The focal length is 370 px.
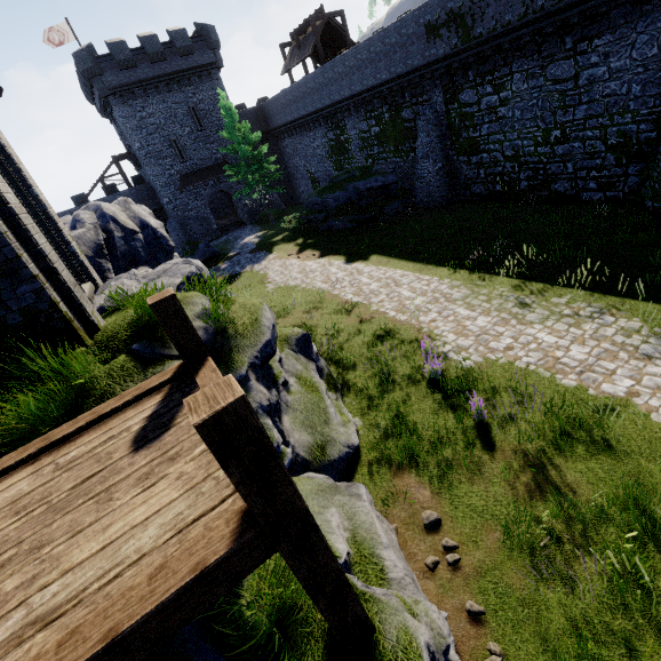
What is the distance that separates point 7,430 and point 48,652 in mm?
3721

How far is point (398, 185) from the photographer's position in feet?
89.5

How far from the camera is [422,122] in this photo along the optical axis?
70.9 feet

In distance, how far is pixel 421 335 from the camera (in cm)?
1113

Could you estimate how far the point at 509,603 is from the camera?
5082 millimetres

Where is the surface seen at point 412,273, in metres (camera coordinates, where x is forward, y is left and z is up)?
(15.37, -3.51, 2.43)

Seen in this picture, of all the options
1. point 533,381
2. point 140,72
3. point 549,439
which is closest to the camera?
point 549,439

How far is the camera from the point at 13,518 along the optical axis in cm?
379

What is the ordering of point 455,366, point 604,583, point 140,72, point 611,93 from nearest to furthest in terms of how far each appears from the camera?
point 604,583 < point 455,366 < point 611,93 < point 140,72

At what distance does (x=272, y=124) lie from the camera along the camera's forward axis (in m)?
38.2

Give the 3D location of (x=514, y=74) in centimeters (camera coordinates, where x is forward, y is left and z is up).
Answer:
(1652, -870, 1210)

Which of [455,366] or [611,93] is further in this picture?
[611,93]

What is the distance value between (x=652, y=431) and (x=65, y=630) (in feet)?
27.4

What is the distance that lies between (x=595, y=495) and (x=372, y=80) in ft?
85.8

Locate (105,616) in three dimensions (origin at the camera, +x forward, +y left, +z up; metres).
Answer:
(2.50, 1.45, -1.85)

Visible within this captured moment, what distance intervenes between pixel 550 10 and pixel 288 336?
16.6m

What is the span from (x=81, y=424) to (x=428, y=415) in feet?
21.3

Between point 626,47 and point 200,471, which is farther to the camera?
point 626,47

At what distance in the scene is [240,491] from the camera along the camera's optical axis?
97.4 inches

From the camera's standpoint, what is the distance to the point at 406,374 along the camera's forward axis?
378 inches

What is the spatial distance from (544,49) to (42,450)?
69.9ft

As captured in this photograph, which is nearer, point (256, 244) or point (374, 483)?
point (374, 483)

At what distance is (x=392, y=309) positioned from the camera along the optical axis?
518 inches
